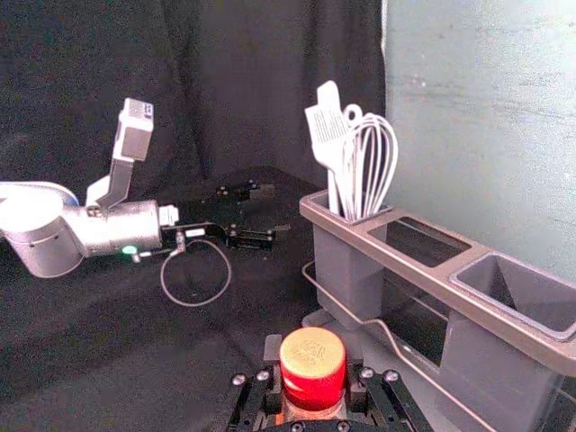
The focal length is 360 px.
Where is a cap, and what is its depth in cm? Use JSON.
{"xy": [312, 353], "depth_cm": 12.9}
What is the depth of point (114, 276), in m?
0.53
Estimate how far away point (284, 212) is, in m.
0.68
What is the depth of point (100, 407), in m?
0.34
